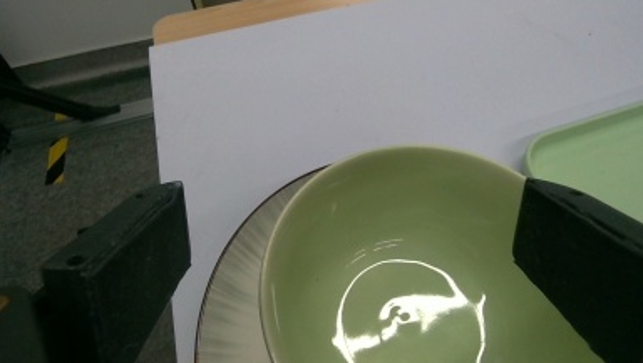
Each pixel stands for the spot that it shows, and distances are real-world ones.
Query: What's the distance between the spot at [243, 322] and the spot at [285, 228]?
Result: ~6.3 centimetres
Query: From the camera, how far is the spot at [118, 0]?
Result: ~113.8 centimetres
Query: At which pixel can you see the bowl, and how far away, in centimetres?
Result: [411, 258], 19.5 centimetres
